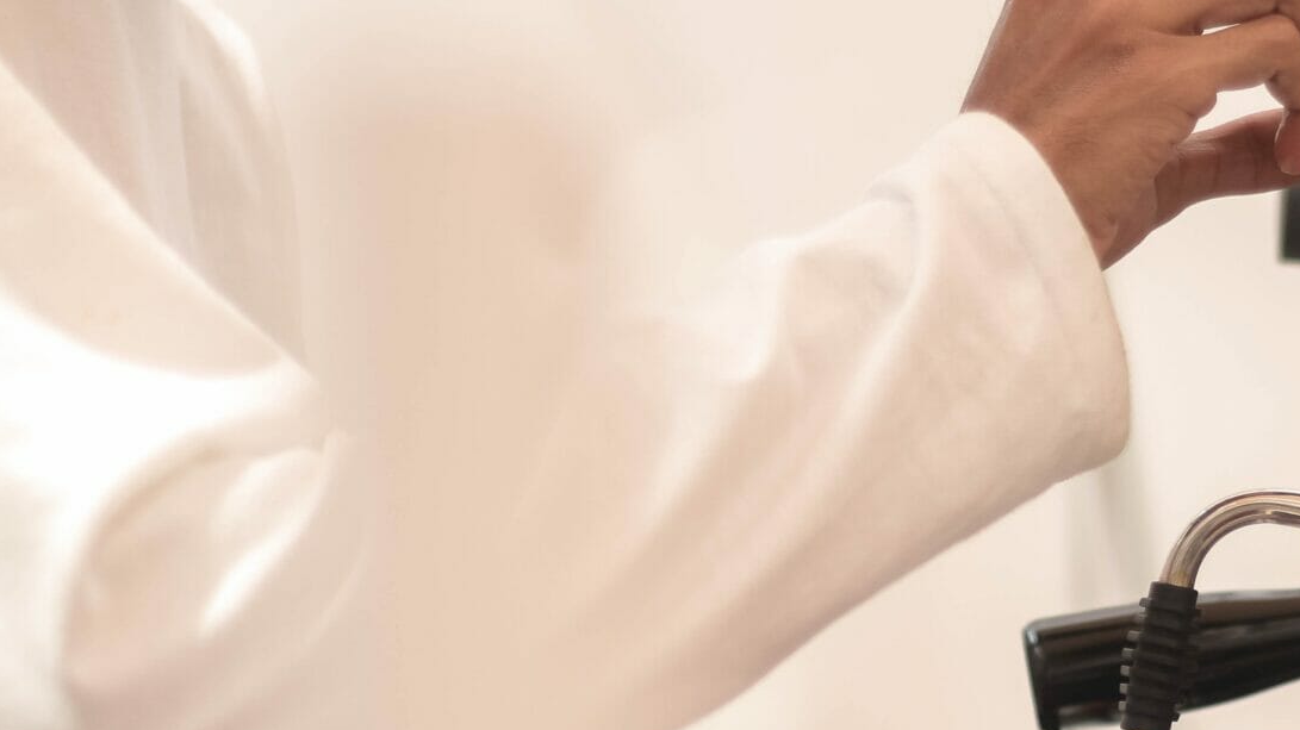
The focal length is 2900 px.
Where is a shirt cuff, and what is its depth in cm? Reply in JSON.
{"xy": [1055, 269], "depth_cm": 81.2}
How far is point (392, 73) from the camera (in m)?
0.579
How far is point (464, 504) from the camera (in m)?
0.574
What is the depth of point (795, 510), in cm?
77.1
